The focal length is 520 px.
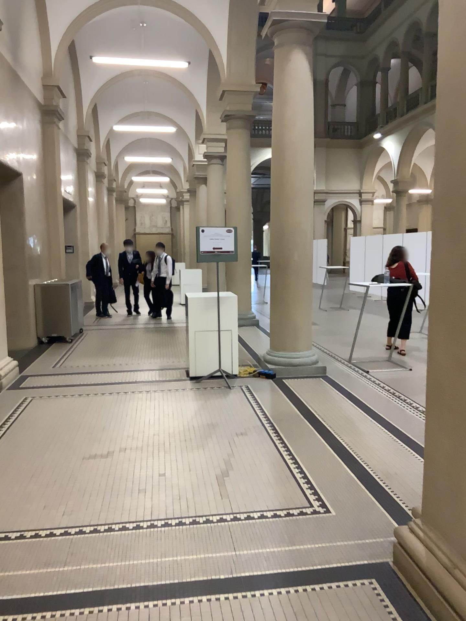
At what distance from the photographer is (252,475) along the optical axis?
11.6ft

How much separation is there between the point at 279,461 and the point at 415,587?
5.02ft

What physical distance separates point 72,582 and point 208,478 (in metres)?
1.23

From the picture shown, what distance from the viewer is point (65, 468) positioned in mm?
3645

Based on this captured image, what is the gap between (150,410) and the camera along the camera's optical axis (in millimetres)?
4953

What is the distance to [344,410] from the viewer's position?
4855 mm

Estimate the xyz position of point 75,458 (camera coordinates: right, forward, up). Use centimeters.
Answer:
(-116, 381, -114)

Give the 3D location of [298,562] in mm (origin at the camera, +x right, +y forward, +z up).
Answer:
(329, 2551, -1281)

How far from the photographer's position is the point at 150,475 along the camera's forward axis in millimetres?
3523

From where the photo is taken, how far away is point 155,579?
2.44 metres

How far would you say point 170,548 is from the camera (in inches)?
106

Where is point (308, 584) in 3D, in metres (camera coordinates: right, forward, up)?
(0.36, 2.41, -1.31)

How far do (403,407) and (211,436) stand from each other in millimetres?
1890

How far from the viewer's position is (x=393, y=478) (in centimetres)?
346

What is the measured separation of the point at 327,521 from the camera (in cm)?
292
